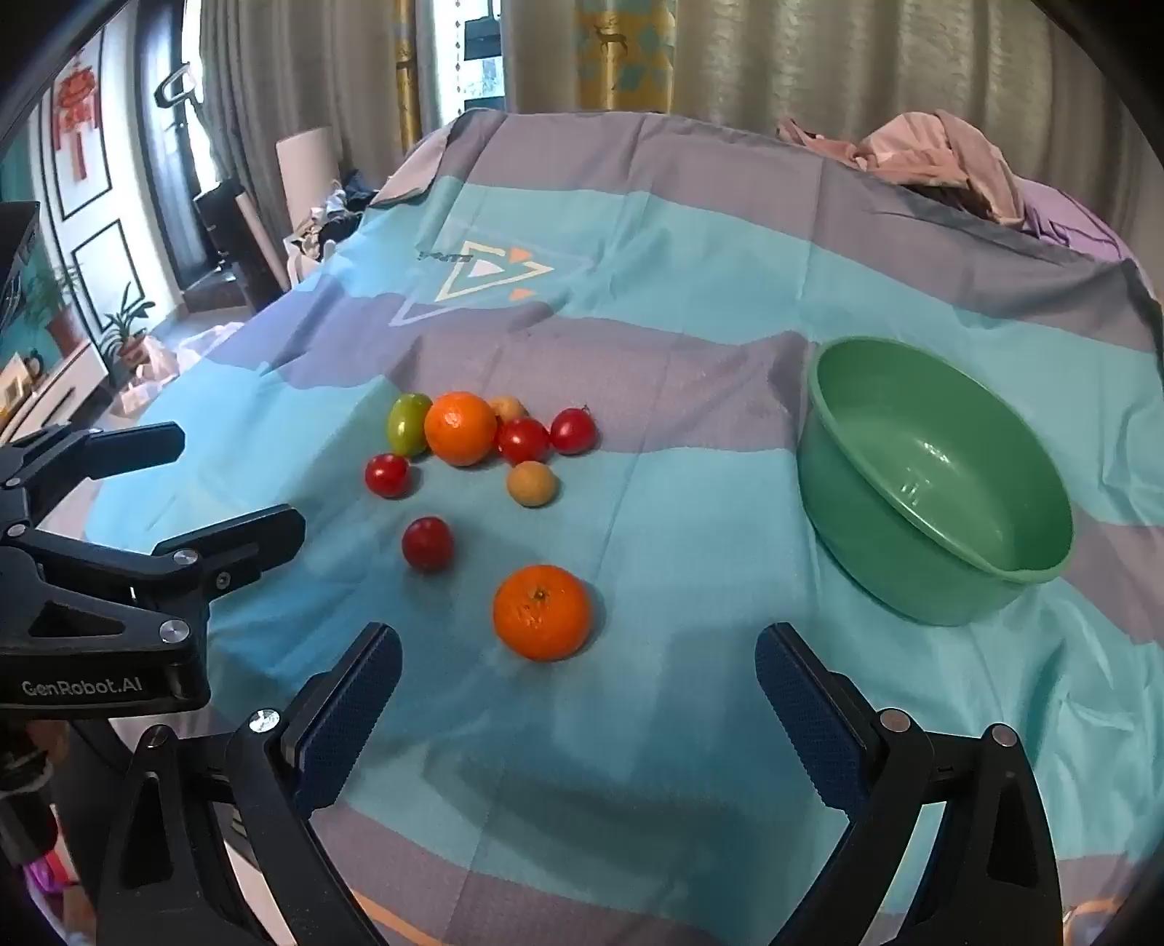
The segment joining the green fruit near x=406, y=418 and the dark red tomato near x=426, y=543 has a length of 9.5 cm.
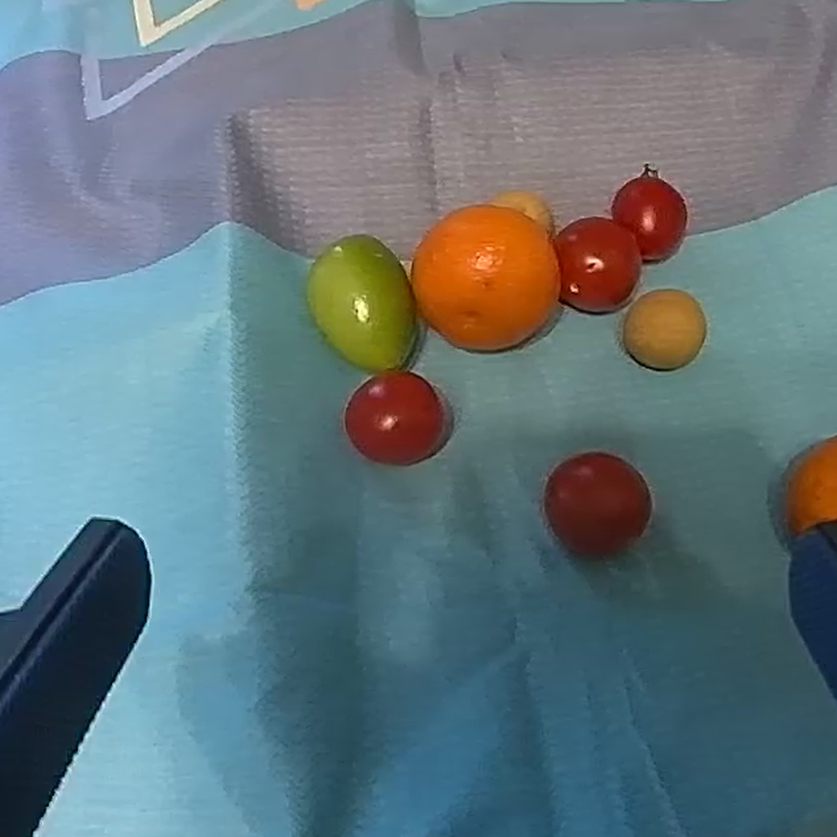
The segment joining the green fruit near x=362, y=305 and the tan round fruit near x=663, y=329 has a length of 9.2 cm.
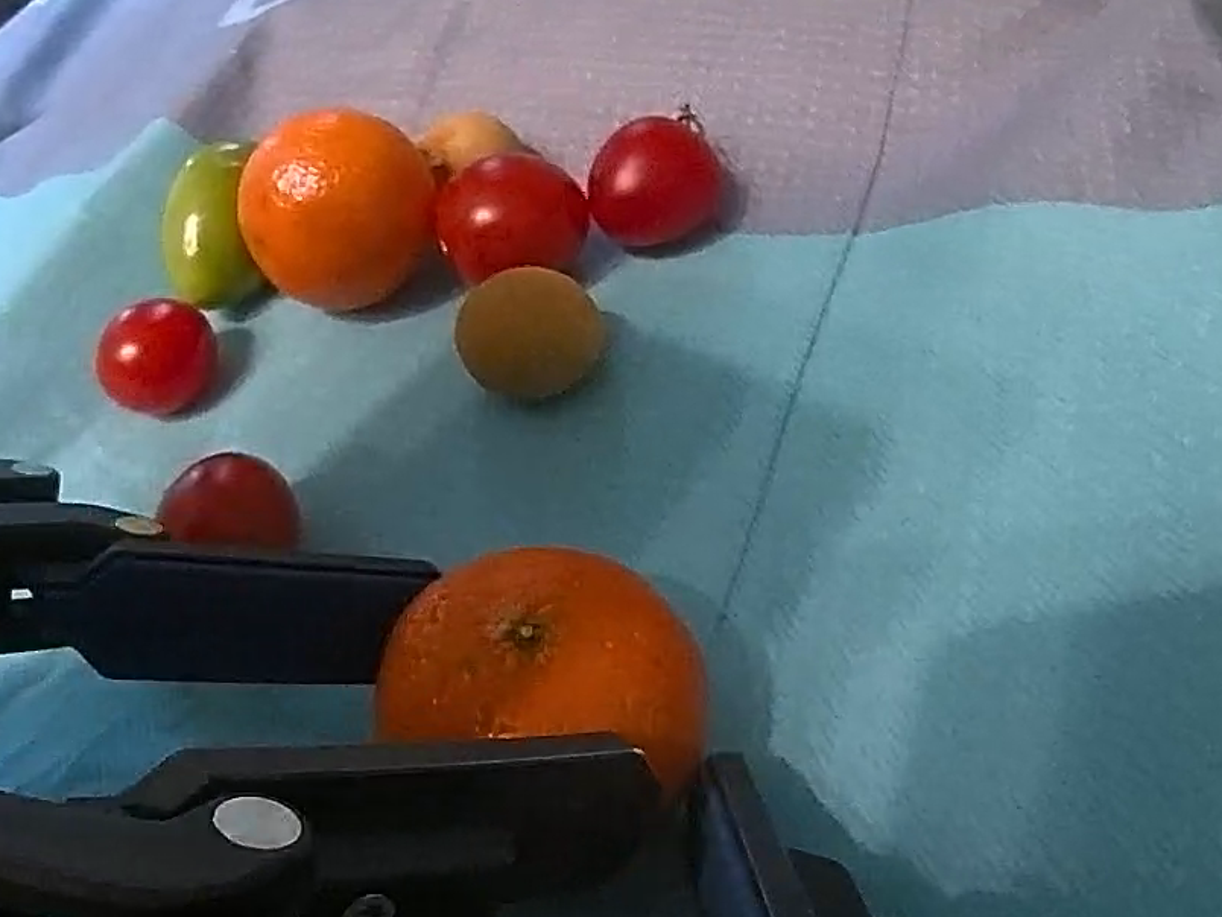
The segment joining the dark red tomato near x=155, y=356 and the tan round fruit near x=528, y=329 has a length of 8.6 cm.
